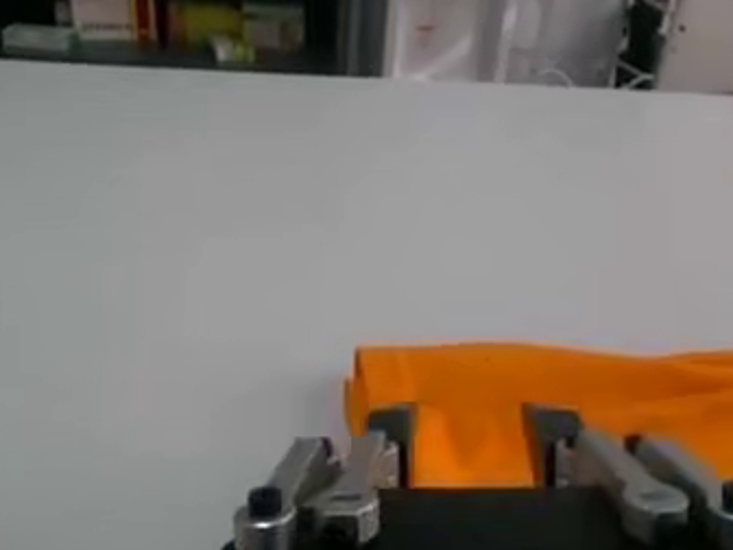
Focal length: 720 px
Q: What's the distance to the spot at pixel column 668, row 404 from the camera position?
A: 0.30 meters
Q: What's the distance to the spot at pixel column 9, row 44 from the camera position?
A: 1.58 meters
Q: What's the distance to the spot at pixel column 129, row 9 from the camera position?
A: 1.69 meters
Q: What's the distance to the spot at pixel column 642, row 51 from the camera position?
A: 1.88 meters
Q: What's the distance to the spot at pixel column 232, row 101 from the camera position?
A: 0.57 meters
